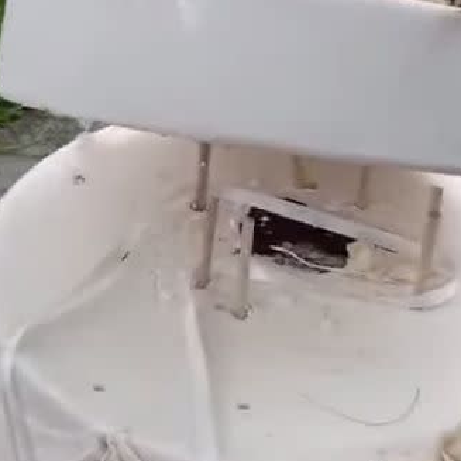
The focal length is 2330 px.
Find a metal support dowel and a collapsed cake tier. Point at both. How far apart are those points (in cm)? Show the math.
Metal support dowel: pixel (429, 238), depth ≈ 121.6 cm
Collapsed cake tier: pixel (278, 437), depth ≈ 111.7 cm
Difference across the image ≈ 12.2 cm
Depth difference = 121.6 − 111.7 = 9.9 cm
Distance = √(difference across the image² + depth difference²) = √(12.2² + 9.9²) = 15.7 cm
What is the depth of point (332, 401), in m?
1.136
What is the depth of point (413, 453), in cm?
111.5
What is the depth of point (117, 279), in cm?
119.2
